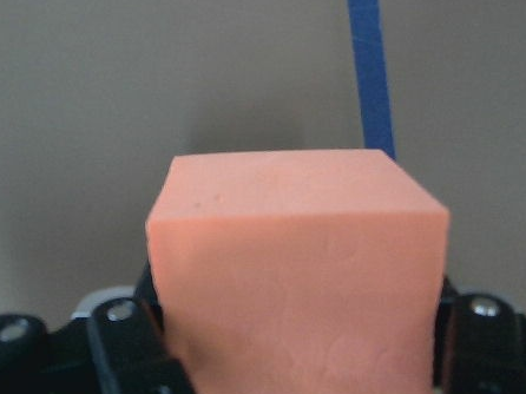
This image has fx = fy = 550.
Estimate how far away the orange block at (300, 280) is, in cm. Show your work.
True size ≈ 6.2 cm
Edges: (153, 280), (441, 280)
Size in pixels = 441 − 153 = 288 px
Depth = focal length × true size ÷ size in pixels = 550 × 6.2 ÷ 288 = 11.8 cm
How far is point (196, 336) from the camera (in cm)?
10.2
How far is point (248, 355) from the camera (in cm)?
12.5
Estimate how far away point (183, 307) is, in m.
0.115
